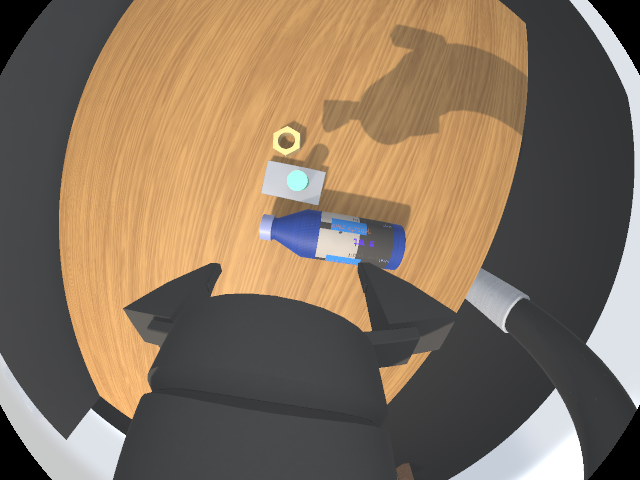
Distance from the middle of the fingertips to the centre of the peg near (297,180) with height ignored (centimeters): 5.1 centimeters
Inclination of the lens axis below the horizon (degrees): 77°
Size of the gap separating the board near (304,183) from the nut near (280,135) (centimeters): 0.9 centimeters
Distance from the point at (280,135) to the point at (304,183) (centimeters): 8.1 centimeters
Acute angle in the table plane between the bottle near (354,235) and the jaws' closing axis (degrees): 10°
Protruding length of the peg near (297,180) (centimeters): 4.5 centimeters
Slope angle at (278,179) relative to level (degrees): 0°
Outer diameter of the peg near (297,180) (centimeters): 2.1 centimeters
